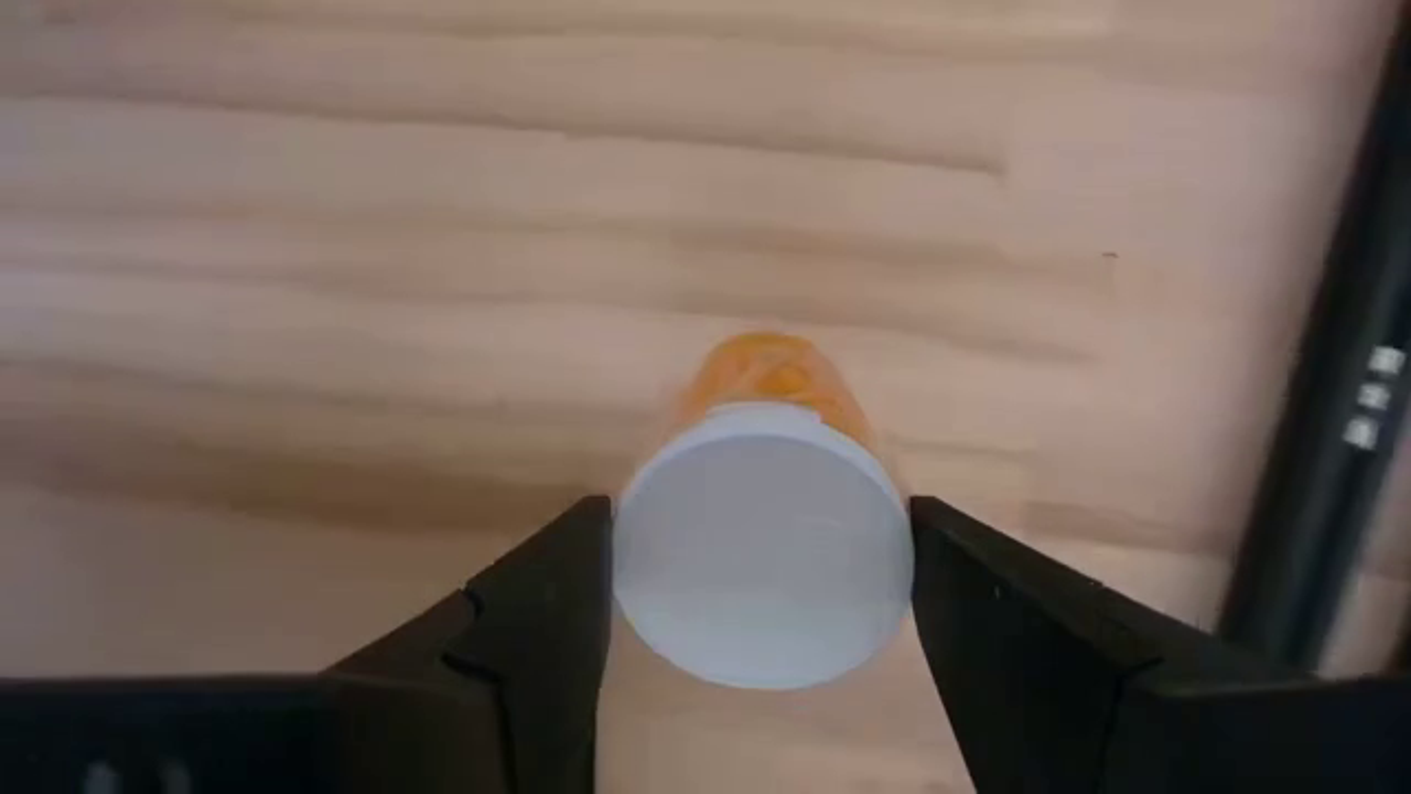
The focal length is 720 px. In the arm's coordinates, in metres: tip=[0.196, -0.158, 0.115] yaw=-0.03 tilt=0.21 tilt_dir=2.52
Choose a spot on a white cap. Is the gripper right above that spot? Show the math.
White cap: at (759, 550)
Spot straight below the gripper: (766, 524)
Offset right in the picture ≈ 0.000 m
Offset up in the picture ≈ -0.002 m
Picture right, in the arm's axes = (cos(yaw), sin(yaw)) = (cos(-0.03), sin(-0.03)) = (1.000, -0.030)
Picture up, in the arm's axes = (-sin(yaw), cos(yaw)) = (0.030, 1.000)
Move = offset right × picture right + offset up × picture up = 0.000 × (1.000, -0.030) + (-0.002) × (0.030, 1.000) = (0.000, -0.002) m
Target = tip + move = (0.196, -0.158) + (0.000, -0.002) = (0.196, -0.160) m
Distance to move = √(0.000² + (-0.002)²) = 0.002 m
Lined up (within 0.02 m)? 0.002 < 0.02, so yes
